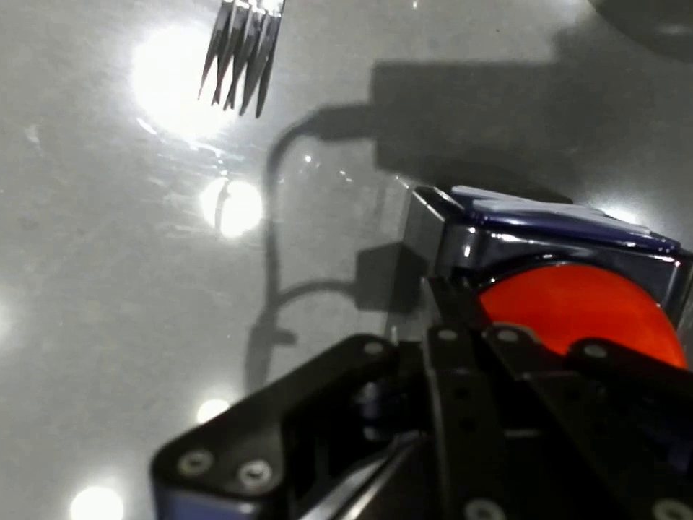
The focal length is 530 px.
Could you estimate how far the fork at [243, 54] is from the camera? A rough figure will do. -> 9 inches
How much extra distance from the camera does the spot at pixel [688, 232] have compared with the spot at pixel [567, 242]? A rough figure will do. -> 3 inches
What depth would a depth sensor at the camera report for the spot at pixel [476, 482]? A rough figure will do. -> 3 inches
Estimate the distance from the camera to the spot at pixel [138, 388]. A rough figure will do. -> 11 inches
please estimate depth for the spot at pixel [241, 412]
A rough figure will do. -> 4 inches
